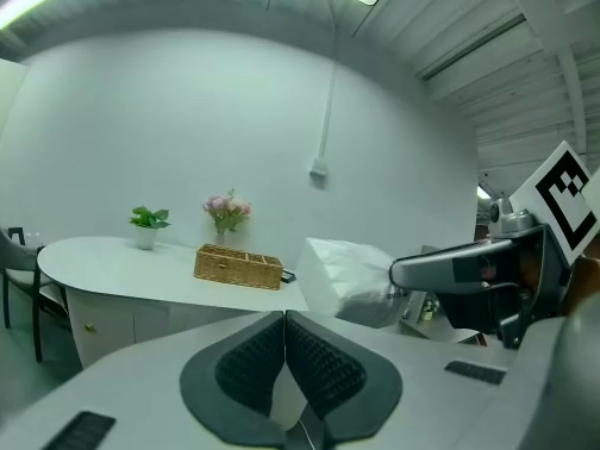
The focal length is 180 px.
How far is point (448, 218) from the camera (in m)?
1.368
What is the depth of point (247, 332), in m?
0.076
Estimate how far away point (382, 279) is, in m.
0.151
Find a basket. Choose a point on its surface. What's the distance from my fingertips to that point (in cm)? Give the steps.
Where the fingertips would meet: pixel (296, 307), depth ≈ 11.0 cm
Basket: pixel (217, 263), depth ≈ 58.3 cm
Ahead = object depth − fingertip depth = 58.3 − 11.0 = 47.3 cm
Right of the fingertips ≈ -23.4 cm
Down from the fingertips ≈ 7.9 cm
Total distance = √(ahead² + right² + down²) = √(47.3² + (-23.4)² + 7.9²) = 53.4 cm
